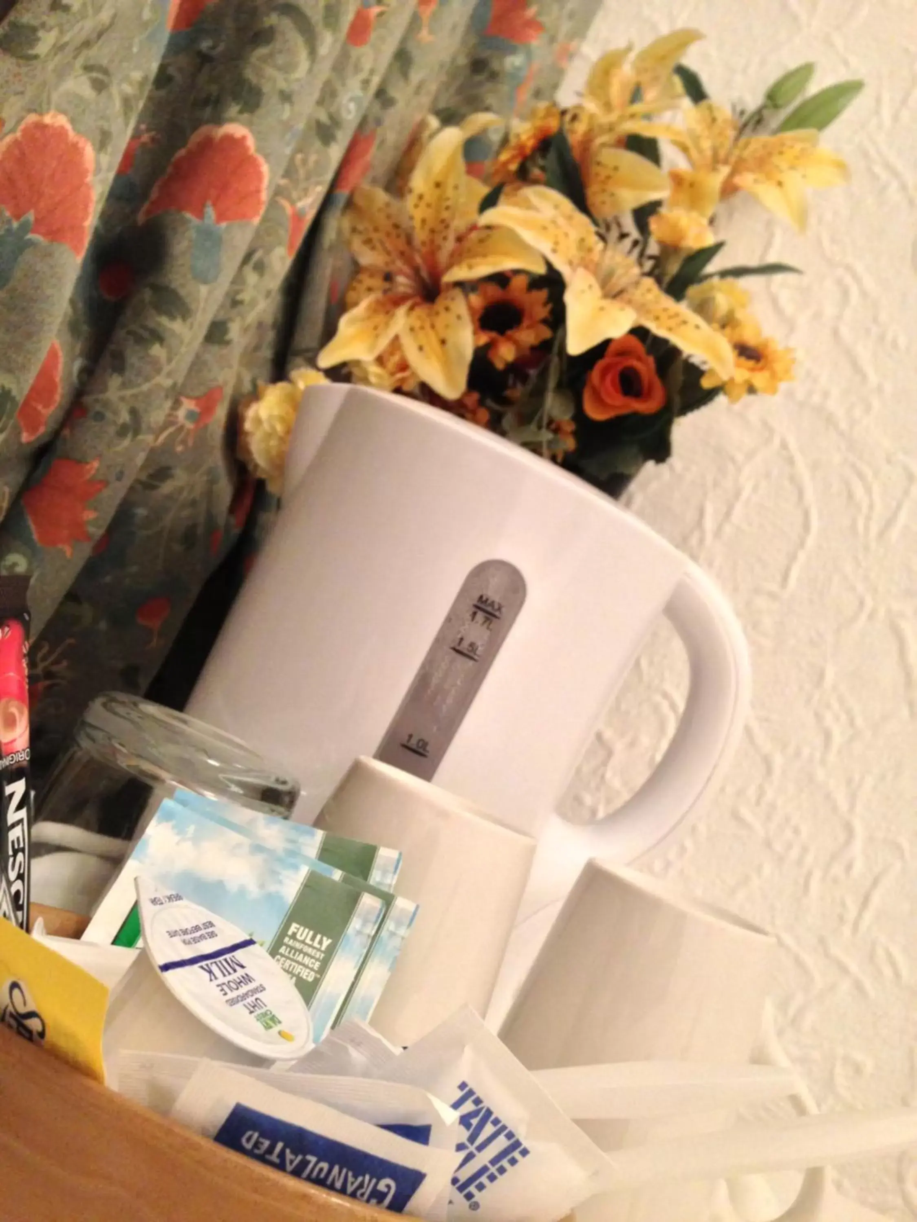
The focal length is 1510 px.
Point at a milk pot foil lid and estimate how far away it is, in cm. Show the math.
Pixel: (221, 975)
Edges: (136, 882), (302, 1053)
Size in the image = sqrt((302 - 136)^2 + (1053 - 882)^2) = 238 px
True size: about 6.1 cm
Depth = focal length * true size / size in the image = 1510 * 6.1 / 238 = 38.7 cm
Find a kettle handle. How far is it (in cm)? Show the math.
Pixel: (682, 753)
Edges: (533, 912), (739, 623)
Size in the image = sqrt((739 - 533)^2 + (912 - 623)^2) = 355 px
True size: about 14.3 cm
Depth = focal length * true size / size in the image = 1510 * 14.3 / 355 = 60.8 cm
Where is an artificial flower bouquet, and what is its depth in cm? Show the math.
Pixel: (582, 260)
Edges: (333, 374), (861, 84)
Size in the image = sqrt((861 - 333)^2 + (374 - 84)^2) = 602 px
True size: about 27.0 cm
Depth = focal length * true size / size in the image = 1510 * 27.0 / 602 = 67.7 cm
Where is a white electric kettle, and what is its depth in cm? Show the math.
Pixel: (467, 628)
Edges: (272, 535), (726, 750)
Size in the image = sqrt((726 - 272)^2 + (750 - 535)^2) = 502 px
True size: about 19.1 cm
Depth = focal length * true size / size in the image = 1510 * 19.1 / 502 = 57.5 cm
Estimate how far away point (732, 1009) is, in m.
0.456
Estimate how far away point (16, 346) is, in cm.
53.2
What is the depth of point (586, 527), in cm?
57.2
